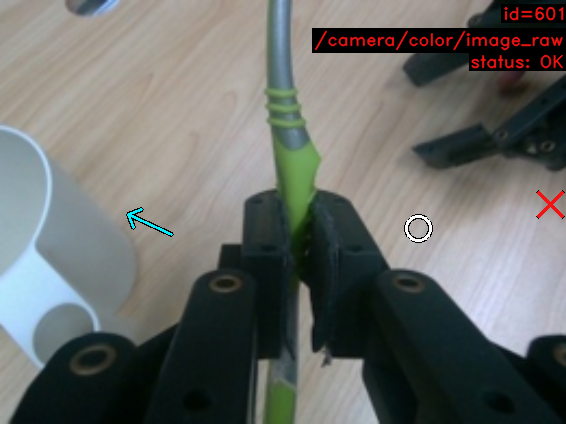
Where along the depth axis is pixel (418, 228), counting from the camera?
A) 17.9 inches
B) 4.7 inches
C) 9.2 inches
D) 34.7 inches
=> C
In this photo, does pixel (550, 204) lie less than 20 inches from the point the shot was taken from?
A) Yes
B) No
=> A
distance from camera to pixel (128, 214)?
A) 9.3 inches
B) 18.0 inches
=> A
